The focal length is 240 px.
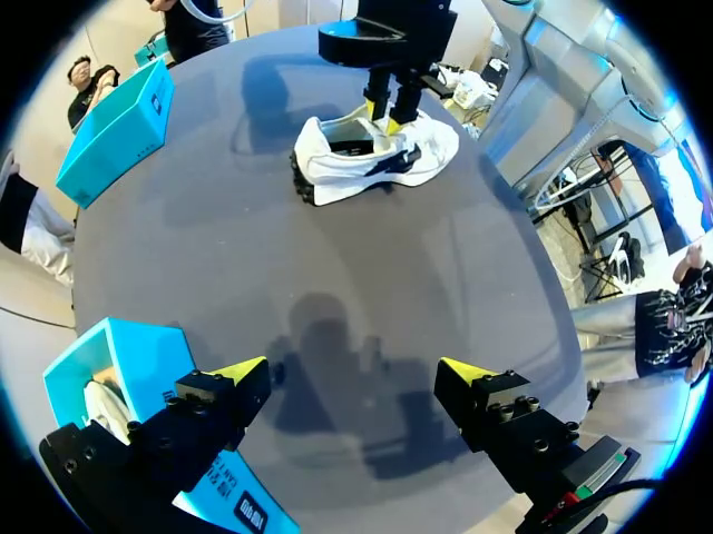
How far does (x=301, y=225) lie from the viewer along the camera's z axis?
0.316 m

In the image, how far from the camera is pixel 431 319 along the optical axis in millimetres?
302

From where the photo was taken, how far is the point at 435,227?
340mm

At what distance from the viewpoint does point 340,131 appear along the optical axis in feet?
0.940

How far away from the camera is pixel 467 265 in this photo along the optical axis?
0.331 m

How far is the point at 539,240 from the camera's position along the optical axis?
369 mm

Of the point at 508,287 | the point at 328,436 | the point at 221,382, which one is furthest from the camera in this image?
the point at 508,287

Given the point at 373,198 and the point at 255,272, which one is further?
the point at 373,198

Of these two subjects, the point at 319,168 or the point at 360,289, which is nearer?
the point at 319,168

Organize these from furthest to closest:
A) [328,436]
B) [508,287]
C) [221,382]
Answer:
1. [508,287]
2. [328,436]
3. [221,382]

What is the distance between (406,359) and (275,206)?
0.278m

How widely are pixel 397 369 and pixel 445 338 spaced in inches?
3.11

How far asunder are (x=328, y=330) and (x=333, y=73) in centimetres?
59.6

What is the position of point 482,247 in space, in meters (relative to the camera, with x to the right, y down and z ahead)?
(0.209, -0.040, 0.343)

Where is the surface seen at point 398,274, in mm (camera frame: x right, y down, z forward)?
(59, 3, 313)

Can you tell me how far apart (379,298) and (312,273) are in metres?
0.092

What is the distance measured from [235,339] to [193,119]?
0.497m

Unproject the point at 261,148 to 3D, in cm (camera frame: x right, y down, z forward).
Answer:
(-16.2, -21.6, 34.7)

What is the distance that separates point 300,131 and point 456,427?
550 millimetres

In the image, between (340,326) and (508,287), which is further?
(508,287)

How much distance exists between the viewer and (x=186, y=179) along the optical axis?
1.037 feet

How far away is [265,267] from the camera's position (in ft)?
0.967

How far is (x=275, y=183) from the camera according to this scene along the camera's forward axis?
33.0 cm
